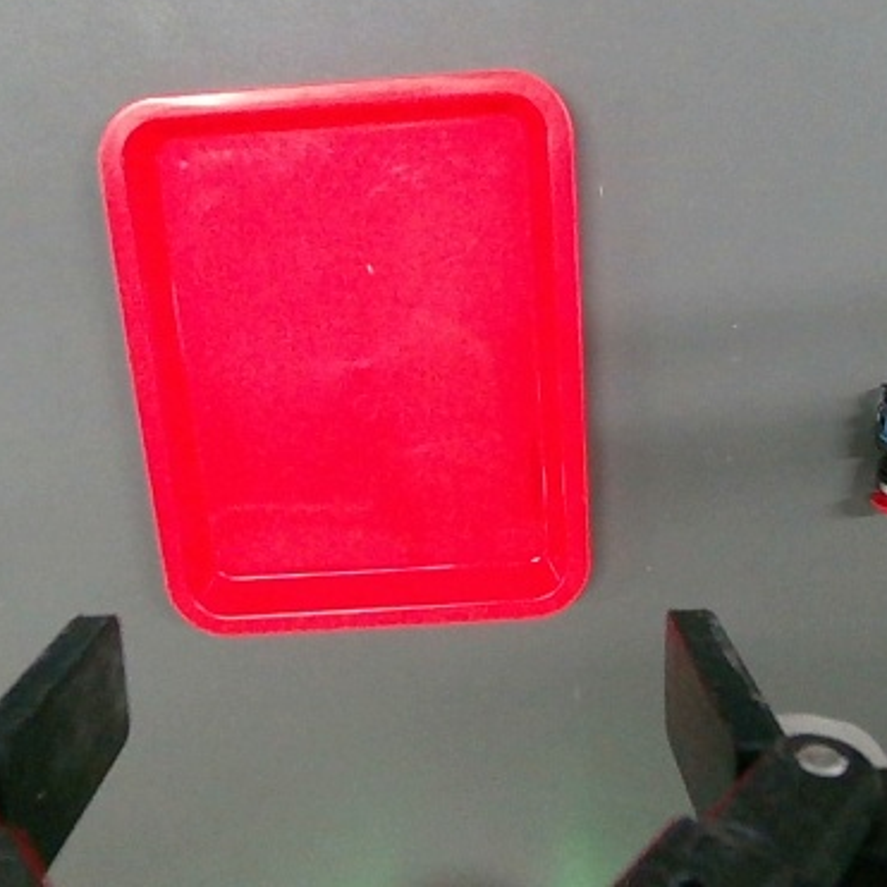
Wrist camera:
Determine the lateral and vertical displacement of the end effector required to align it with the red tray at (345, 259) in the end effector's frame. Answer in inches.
Shift 2.2 inches to the left and 2.6 inches up.
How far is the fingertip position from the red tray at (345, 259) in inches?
About 16.0 inches straight-line.
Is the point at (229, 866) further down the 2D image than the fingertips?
Yes.
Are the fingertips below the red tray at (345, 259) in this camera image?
Yes.
